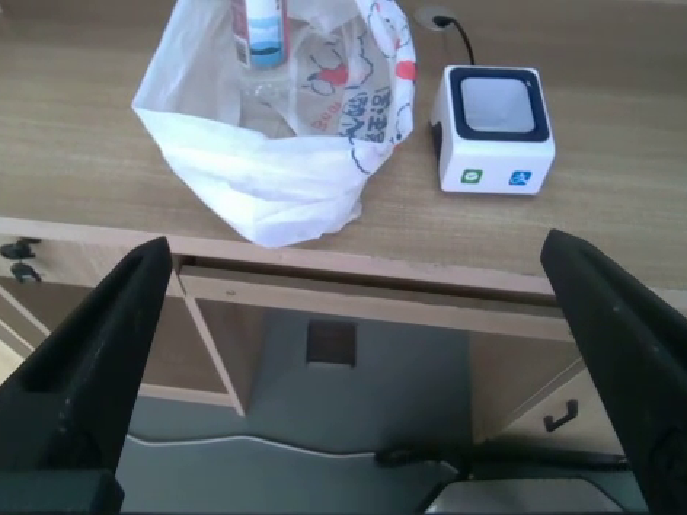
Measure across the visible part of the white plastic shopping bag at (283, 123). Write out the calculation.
Physical size ~ 22.9 cm
Opposite edges: (143, 123), (412, 123)
Size in the image = 412 - 143 = 269 px
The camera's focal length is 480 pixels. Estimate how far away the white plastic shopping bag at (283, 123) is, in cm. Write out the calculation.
Depth = focal length * physical size / size in the image = 480 * 22.9 / 269 = 40.9 cm
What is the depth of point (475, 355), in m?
1.077
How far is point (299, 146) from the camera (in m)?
0.384
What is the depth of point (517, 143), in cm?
42.2
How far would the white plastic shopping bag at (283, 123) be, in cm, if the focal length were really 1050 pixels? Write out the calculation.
Depth = focal length * physical size / size in the image = 1050 * 22.9 / 269 = 89.4 cm
